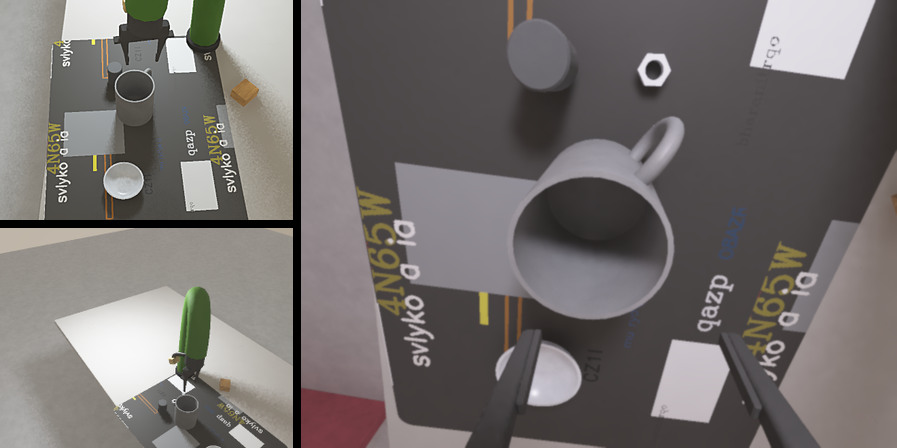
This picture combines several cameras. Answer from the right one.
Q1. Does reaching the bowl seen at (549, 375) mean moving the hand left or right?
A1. left

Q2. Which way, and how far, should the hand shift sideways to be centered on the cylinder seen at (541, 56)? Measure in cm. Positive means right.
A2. -4.3

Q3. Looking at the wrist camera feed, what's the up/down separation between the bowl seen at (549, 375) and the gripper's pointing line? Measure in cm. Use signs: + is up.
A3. -21.5

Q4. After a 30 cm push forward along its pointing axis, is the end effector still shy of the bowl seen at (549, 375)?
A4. no

